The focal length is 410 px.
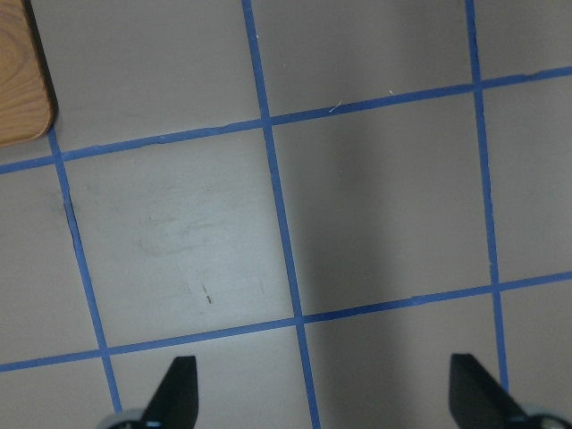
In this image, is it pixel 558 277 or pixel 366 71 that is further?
pixel 558 277

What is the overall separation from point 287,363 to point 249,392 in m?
0.06

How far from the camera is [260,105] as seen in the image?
0.46 metres

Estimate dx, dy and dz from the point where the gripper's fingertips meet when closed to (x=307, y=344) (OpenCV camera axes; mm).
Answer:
(10, 101, 344)

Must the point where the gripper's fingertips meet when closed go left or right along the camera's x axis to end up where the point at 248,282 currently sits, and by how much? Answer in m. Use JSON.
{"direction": "left", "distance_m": 0.062}

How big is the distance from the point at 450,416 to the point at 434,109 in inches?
14.99

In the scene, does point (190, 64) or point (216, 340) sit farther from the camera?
point (216, 340)

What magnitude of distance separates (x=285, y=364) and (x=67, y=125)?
37.7 cm

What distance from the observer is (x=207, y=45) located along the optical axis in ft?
1.48

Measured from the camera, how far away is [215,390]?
51.2cm

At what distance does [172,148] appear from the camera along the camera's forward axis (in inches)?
18.43

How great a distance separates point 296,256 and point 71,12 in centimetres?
36.5

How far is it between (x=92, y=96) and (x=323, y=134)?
260 mm

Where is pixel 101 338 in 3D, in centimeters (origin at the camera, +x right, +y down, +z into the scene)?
(-22.8, 15.1, 50.0)

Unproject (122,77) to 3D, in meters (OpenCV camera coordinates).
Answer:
(-0.184, -0.151, 0.456)

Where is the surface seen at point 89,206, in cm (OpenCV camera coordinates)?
(-23.1, -0.9, 47.6)

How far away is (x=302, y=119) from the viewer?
0.47 meters

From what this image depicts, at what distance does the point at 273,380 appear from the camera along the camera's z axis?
511 mm

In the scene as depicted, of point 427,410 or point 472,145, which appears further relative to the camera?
point 427,410

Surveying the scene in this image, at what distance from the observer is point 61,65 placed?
453 mm

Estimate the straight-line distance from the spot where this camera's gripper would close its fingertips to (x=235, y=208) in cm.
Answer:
33.4

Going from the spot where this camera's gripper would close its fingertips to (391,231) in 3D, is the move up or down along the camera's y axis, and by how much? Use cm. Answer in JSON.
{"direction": "up", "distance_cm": 3.8}

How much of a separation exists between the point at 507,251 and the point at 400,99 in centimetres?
22.0

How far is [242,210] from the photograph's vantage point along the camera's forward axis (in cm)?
47.9

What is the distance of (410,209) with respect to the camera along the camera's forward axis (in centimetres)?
48.1
